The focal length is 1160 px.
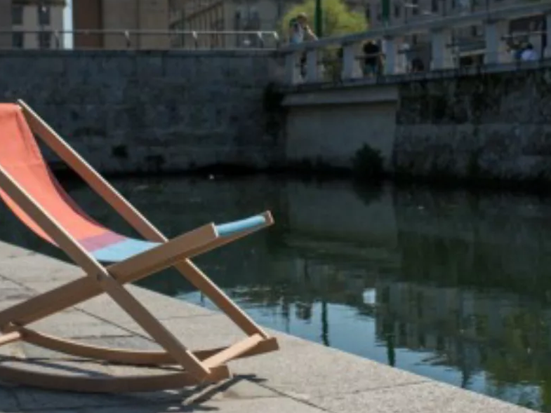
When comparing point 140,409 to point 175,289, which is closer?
point 140,409

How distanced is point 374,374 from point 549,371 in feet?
5.35

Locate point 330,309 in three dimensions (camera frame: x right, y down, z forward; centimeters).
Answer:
(39, 72, 815)

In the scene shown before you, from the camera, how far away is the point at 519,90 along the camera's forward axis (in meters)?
19.6

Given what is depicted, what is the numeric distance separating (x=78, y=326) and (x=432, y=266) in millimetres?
5145

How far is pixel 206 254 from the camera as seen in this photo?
12062mm

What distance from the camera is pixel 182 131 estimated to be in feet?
101

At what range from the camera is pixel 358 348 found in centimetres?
664

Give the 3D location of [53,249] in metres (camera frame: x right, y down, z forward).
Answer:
(-2.58, 0.50, 13.58)

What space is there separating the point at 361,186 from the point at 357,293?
13.9 m

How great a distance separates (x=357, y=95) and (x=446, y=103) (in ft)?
12.5

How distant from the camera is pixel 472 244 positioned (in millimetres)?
11860

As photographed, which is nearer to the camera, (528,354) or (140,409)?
(140,409)

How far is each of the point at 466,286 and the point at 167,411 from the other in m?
5.37

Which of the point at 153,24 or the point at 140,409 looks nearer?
the point at 140,409

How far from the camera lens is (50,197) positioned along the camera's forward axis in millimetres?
4647

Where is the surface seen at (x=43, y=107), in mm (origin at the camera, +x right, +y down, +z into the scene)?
(-5878, -2508, 29463)

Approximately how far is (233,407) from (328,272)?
6.16 meters

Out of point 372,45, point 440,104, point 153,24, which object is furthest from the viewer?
point 372,45

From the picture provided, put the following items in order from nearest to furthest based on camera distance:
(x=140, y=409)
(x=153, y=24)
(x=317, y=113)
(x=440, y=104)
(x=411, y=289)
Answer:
1. (x=140, y=409)
2. (x=411, y=289)
3. (x=440, y=104)
4. (x=317, y=113)
5. (x=153, y=24)

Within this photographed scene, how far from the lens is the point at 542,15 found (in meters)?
20.0

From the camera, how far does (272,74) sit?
31.3 meters

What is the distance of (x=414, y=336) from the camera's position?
22.9 feet
